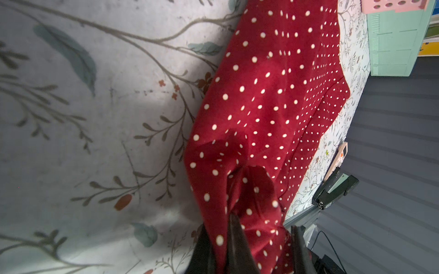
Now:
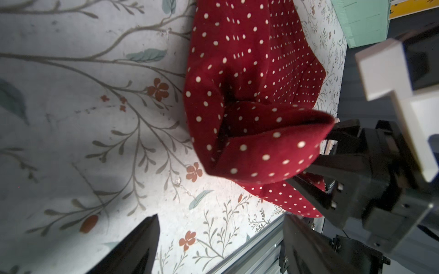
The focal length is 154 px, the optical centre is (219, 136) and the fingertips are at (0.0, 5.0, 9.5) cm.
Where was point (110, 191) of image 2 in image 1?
[147, 174]
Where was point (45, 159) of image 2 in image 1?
[101, 133]
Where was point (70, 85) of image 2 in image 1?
[136, 64]
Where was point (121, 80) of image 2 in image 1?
[179, 67]
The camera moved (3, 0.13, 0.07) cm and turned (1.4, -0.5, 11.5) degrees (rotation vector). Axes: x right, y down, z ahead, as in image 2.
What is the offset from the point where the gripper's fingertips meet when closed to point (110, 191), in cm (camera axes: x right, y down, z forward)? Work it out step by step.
Same point in image 1: (147, 174)
Lens distortion: small
Corrected for the turn = (147, 174) rotated by (-1.4, 0.5, -11.5) degrees = (158, 191)
Shift in x = 158 - 110 = 48 px
Pixels from centre = 158 - 219 = -61 px
Depth = (focal length * move right - pixels from centre * move ahead) / shift = (154 * 3 - (-61) * 0.07) / 48 = (462 - (-4.27)) / 48 = 466.27 / 48 = 9.7 cm
Right of the camera ~ -6.8 cm
Down from the camera ~ 3.3 cm
From the fingertips = (right, down, depth) - fingertips = (-6.8, 3.3, 9.7) - (0.0, 5.0, 9.5) = (-6.8, -1.7, 0.2) cm
Would closing now pinch that exact spot? no
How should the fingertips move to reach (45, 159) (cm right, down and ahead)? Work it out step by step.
Same point in image 1: (101, 133)
Lens distortion: small
Corrected for the turn = (101, 133) rotated by (-1.4, 0.5, -11.5) degrees = (105, 160)
Shift in x = 105 - 45 = 60 px
Pixels from centre = 105 - 219 = -114 px
Depth = (focal length * move right - pixels from centre * move ahead) / shift = (154 * 3 - (-114) * 0.07) / 60 = (462 - (-7.98)) / 60 = 469.98 / 60 = 7.8 cm
Right of the camera = (x - centre x) * depth / focal length = (45 - 219) * 7.8 / 154 = -8.8 cm
Down from the camera = (y - centre y) * depth / focal length = (159 - 136) * 7.8 / 154 = 1.2 cm
From the fingertips = (right, down, depth) - fingertips = (-8.8, 1.2, 7.8) - (0.0, 5.0, 9.5) = (-8.8, -3.8, -1.7) cm
Would closing now pinch that exact spot? no
